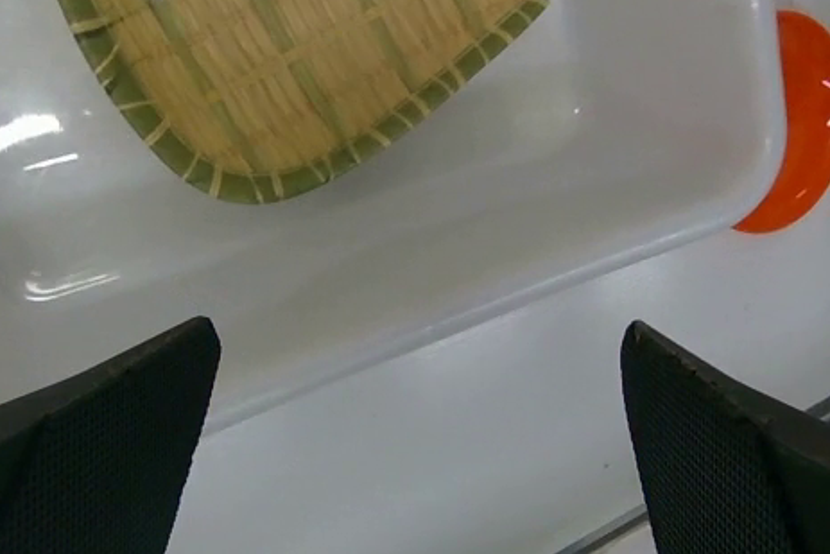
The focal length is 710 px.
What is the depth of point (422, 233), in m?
0.349
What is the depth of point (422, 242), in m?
0.339
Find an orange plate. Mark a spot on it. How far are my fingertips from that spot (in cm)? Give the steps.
Where the fingertips would meet: pixel (414, 331), depth ≈ 14.9 cm
Orange plate: pixel (820, 92), depth ≈ 50.2 cm
Forward = object depth − fingertip depth = 50.2 − 14.9 = 35.3 cm
Right of the fingertips ≈ 27.7 cm
Down from the fingertips ≈ -13.2 cm
Distance = √(forward² + right² + down²) = √(35.3² + 27.7² + (-13.2)²) = 46.8 cm
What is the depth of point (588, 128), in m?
0.425
